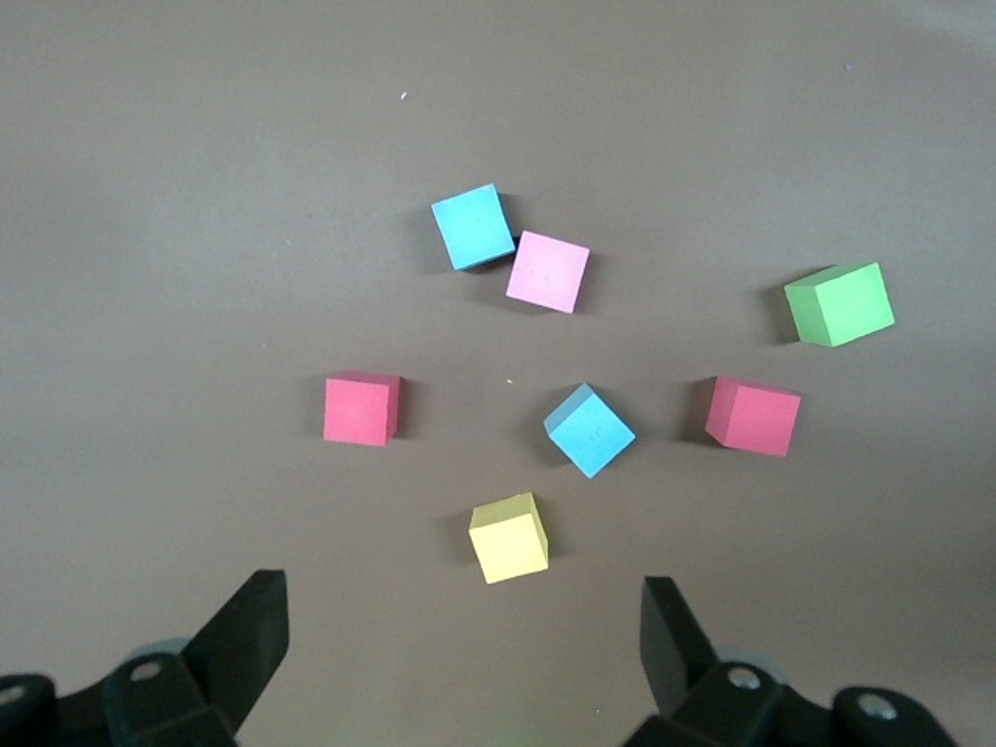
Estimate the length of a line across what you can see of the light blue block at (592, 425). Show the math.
Actual size: about 5.8 cm
Edges: (565, 451), (610, 409)
Size in the image = sqrt((610 - 565)^2 + (451 - 409)^2) = 62 px
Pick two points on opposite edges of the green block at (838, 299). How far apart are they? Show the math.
Actual size: about 6.8 cm
Edges: (829, 270), (852, 339)
Size in the image = sqrt((852 - 829)^2 + (339 - 270)^2) = 73 px
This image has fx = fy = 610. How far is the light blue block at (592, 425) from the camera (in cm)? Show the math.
Distance from the camera = focal length * actual size / size in the image = 610 * 5.8 / 62 = 57.1 cm
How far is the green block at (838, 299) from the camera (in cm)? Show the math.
Distance from the camera = focal length * actual size / size in the image = 610 * 6.8 / 73 = 56.8 cm
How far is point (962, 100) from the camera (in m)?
0.573
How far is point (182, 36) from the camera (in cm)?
56.8
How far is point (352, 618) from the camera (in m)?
0.662
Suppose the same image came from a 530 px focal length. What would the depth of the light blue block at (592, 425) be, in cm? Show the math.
Distance from the camera = focal length * actual size / size in the image = 530 * 5.8 / 62 = 49.6 cm
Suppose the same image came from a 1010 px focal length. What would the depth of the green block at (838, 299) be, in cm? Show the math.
Distance from the camera = focal length * actual size / size in the image = 1010 * 6.8 / 73 = 94.1 cm
